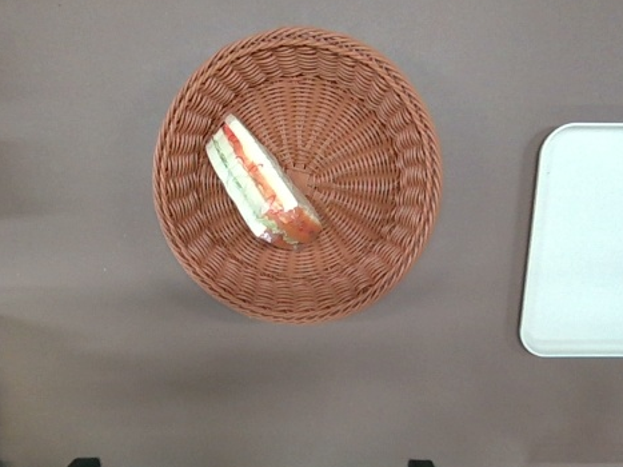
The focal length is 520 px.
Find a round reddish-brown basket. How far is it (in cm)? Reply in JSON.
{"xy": [339, 115], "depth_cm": 54.3}
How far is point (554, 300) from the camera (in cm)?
60.5
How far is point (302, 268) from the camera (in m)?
0.587
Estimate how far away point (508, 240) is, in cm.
59.0
